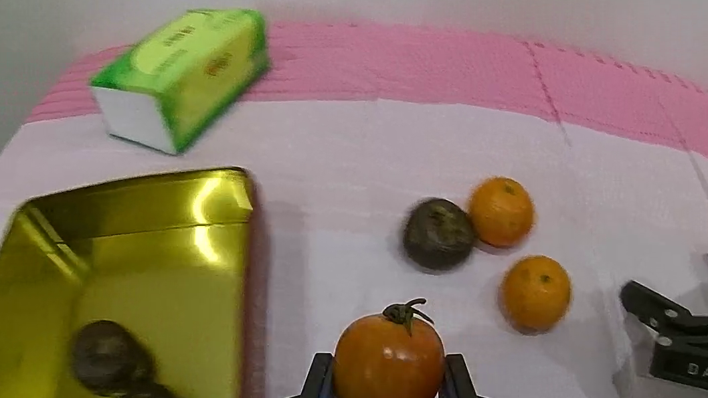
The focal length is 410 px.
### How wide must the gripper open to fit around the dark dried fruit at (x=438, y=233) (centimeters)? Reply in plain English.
The physical width of the dark dried fruit at (x=438, y=233) comes out to 3.8 centimetres.

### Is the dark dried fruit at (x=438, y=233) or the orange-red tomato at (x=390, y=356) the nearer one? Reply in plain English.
Between the dark dried fruit at (x=438, y=233) and the orange-red tomato at (x=390, y=356), the one closer to the camera is the orange-red tomato.

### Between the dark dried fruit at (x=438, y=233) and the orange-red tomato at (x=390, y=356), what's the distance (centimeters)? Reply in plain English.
The distance from the dark dried fruit at (x=438, y=233) to the orange-red tomato at (x=390, y=356) is 12.0 centimetres.

